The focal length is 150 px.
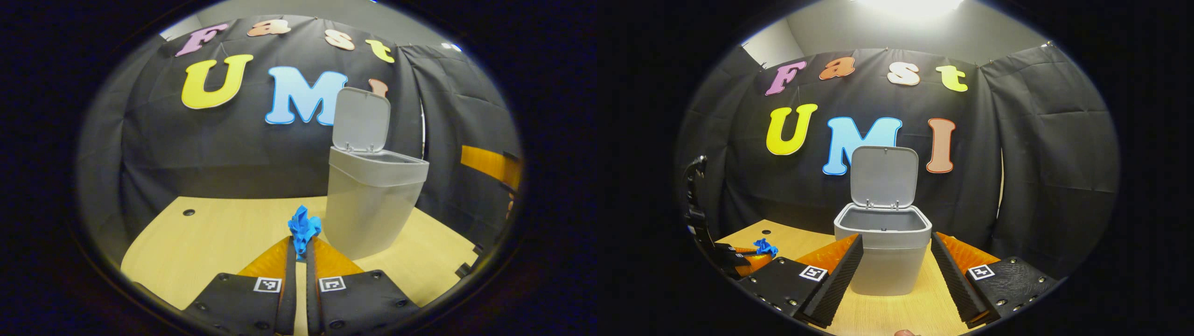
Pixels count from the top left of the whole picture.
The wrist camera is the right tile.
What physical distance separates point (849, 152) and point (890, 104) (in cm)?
33.3

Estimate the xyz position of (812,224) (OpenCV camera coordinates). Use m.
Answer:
(-0.439, 0.296, 0.635)

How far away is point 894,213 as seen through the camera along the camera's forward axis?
0.449 m

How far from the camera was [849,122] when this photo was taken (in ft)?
2.005

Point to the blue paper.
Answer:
(764, 246)

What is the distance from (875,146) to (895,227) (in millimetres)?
296

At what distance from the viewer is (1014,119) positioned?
0.556m

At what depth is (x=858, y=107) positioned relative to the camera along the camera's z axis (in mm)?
622

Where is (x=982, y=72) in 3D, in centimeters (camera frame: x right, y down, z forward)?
(61.3, -82.6, 69.5)

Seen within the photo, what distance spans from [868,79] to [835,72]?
22.7cm

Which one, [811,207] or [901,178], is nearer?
[901,178]

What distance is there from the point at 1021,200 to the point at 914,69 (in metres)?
1.013

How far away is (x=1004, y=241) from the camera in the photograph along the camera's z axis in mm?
571

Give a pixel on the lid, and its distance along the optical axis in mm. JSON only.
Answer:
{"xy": [884, 174], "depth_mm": 427}

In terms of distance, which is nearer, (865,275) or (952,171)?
(865,275)

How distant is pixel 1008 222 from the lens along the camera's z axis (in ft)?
1.896

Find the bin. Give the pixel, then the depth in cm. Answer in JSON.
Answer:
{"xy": [884, 252], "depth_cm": 25.8}

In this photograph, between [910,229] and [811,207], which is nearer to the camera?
[910,229]

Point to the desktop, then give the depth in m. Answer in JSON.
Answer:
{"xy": [792, 240], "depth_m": 0.505}

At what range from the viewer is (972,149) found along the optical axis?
0.726 meters

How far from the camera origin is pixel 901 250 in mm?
261
